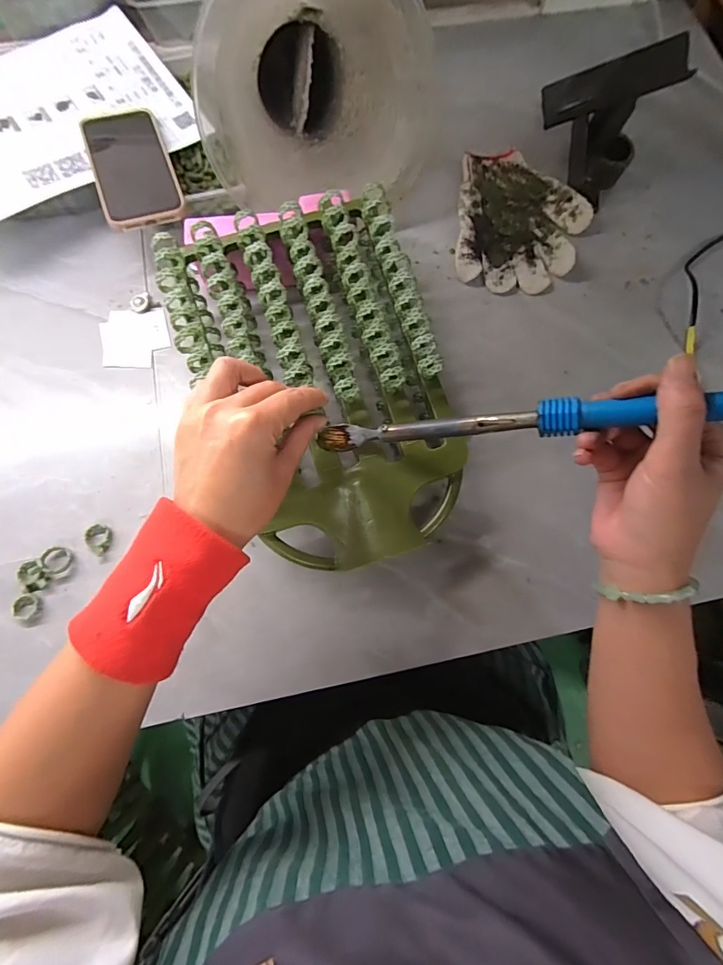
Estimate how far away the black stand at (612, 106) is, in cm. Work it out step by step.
Opposite edges: (685, 31), (572, 188)
Physical size: about 22.1 cm
Size in the image = sqrt((685 - 572)^2 + (188 - 31)^2) = 193 px
Focal length: about 420 px
Distance = focal length * physical size / size in the image = 420 * 22.1 / 193 = 48.1 cm
